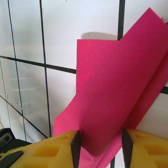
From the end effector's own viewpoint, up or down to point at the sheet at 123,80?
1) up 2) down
1

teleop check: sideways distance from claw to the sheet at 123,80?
right by 12 mm

